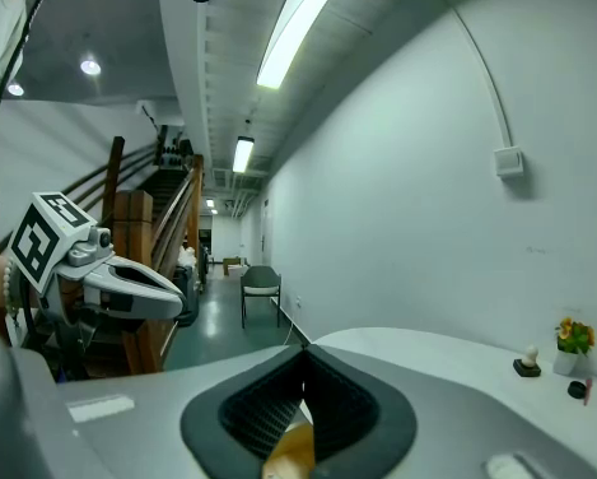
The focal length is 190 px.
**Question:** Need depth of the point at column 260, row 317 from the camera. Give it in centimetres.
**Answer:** About 235.5 cm

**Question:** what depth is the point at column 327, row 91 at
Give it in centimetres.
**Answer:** About 148.5 cm

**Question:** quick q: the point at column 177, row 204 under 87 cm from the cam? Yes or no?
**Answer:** No

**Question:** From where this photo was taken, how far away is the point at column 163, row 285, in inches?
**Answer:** About 7.6 in

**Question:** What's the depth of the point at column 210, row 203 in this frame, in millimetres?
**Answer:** About 4338 mm

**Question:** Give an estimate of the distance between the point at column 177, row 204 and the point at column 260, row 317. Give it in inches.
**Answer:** About 65.1 in

